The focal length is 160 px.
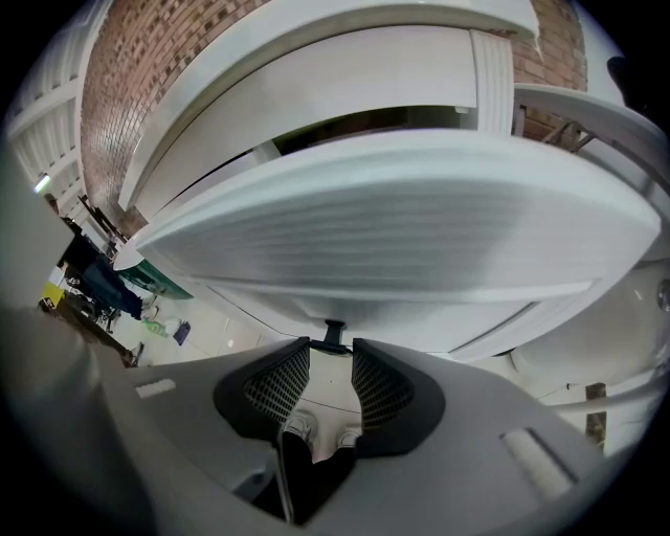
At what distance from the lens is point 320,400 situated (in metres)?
0.495

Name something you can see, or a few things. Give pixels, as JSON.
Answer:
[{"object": "drawer", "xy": [398, 231]}, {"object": "little black handle", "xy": [333, 336]}]

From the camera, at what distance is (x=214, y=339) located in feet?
2.574

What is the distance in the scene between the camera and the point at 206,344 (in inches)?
30.72

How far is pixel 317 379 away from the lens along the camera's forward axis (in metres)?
0.549

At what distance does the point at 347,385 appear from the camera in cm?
51.6

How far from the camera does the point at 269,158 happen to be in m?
0.209

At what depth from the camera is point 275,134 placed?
0.179 m

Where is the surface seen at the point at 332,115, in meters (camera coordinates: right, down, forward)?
(-0.001, -0.182, 0.153)

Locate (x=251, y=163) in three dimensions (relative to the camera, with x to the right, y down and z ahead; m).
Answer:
(-0.134, -0.163, 0.218)

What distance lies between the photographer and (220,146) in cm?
19.4
